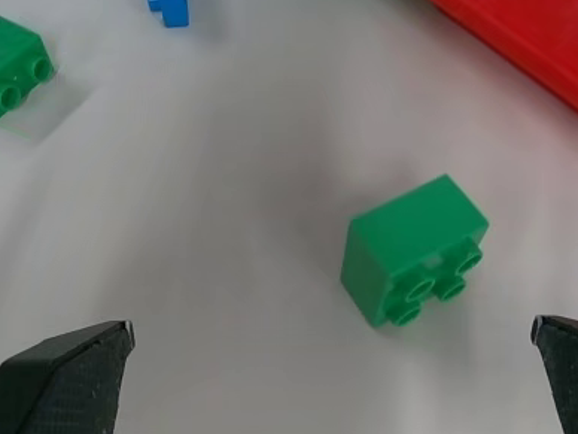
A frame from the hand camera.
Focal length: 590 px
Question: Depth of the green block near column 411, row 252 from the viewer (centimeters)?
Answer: 14 cm

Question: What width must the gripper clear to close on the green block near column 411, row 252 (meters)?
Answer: 0.04 m

